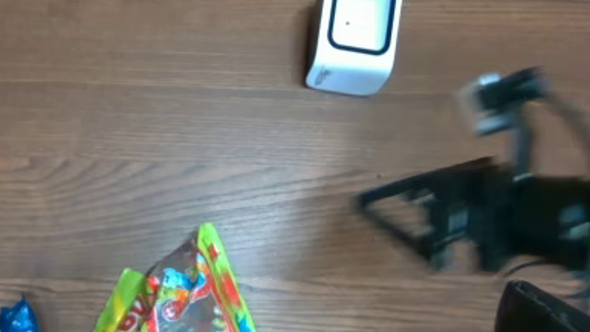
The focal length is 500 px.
white barcode scanner pixel: (358, 31)
